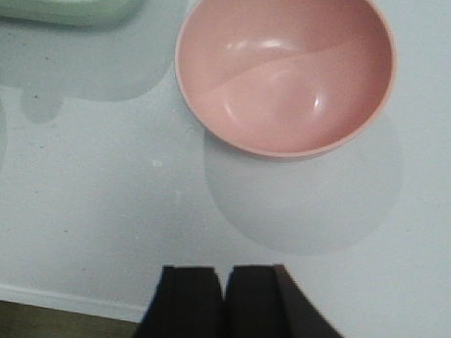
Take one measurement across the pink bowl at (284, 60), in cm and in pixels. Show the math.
True size ≈ 13.6 cm
Edges: (175, 61), (394, 61)
Apparent size = 394 - 175 = 219 px
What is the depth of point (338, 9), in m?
0.318
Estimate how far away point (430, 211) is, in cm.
32.2
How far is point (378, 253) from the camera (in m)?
0.316
